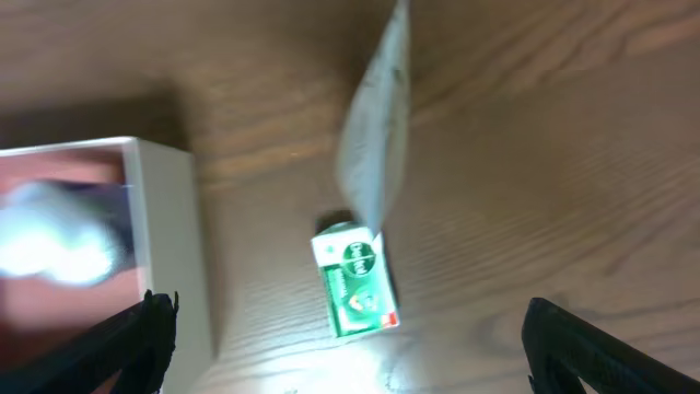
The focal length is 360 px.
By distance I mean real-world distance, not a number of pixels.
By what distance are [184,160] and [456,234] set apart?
0.803ft

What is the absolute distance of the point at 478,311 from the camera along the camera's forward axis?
1.023 ft

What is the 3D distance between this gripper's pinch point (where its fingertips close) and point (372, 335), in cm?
23.7

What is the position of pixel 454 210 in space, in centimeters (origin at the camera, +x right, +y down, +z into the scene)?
(9.5, 1.3, 31.3)

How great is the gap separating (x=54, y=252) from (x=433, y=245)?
26.9 cm

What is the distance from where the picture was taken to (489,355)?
12.26 inches

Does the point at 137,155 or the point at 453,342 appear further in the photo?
the point at 453,342

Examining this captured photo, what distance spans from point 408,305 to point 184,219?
0.20m

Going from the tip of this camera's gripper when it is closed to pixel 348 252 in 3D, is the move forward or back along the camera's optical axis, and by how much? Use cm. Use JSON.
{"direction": "forward", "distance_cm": 19.1}

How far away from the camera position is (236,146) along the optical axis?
0.32 metres

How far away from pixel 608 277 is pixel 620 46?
0.20 m

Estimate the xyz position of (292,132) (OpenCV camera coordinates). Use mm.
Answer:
(-48, -56, 316)

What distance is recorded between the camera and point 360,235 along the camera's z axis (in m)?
0.29

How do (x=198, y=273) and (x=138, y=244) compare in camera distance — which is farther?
(x=198, y=273)

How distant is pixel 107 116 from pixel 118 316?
0.31 metres

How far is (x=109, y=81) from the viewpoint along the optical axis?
1.045ft

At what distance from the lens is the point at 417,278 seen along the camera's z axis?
1.026 feet

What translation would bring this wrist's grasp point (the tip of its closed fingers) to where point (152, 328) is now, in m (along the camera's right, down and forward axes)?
(-0.047, -0.003, -0.010)

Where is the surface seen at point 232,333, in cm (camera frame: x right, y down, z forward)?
(-10.2, 12.3, 31.5)

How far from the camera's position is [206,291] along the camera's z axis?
31.3cm

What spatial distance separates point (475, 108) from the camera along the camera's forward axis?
313 millimetres

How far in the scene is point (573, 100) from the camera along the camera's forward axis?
12.26 inches

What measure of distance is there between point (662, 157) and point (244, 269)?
0.38 m

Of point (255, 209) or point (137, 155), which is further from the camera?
point (255, 209)

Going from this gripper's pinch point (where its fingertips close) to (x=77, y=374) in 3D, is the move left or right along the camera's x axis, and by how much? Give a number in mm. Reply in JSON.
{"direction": "left", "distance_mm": 48}
